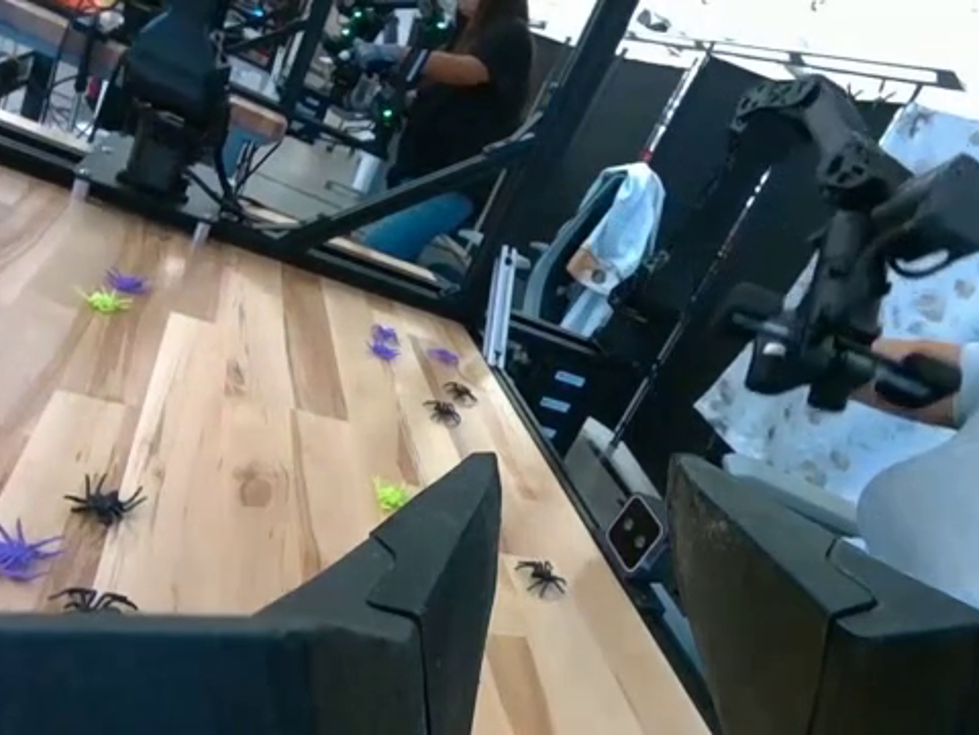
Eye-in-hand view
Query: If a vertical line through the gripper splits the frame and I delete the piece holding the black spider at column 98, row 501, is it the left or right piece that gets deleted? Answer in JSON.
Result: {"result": "left"}
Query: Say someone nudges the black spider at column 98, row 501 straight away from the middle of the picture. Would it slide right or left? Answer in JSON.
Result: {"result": "left"}
